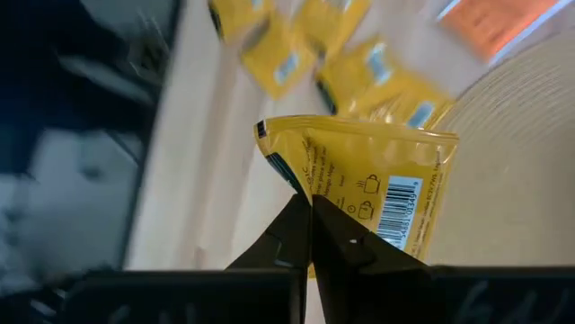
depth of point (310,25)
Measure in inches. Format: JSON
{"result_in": 11.8}
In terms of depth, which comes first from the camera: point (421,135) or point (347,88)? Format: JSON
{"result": "point (421,135)"}
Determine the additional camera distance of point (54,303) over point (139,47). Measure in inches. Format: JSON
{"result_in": 6.2}
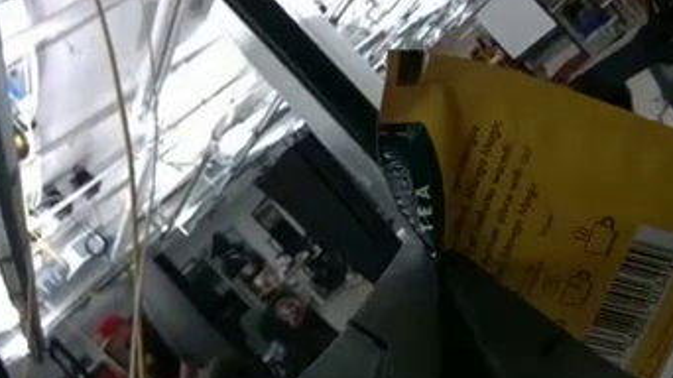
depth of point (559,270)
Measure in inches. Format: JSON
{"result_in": 4.5}
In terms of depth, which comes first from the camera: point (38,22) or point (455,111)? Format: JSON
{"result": "point (455,111)"}
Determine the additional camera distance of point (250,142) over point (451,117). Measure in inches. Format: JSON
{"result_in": 187.0}
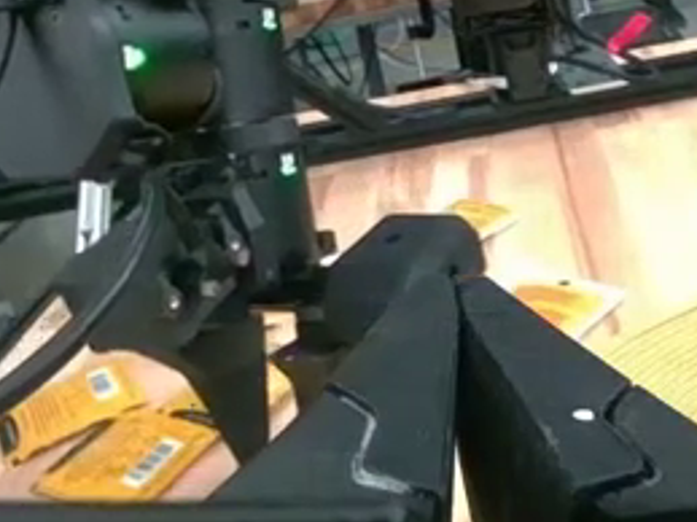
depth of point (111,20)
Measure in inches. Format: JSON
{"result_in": 10.5}
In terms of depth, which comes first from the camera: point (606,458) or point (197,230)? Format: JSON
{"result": "point (606,458)"}
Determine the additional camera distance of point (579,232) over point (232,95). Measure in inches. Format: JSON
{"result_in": 8.8}
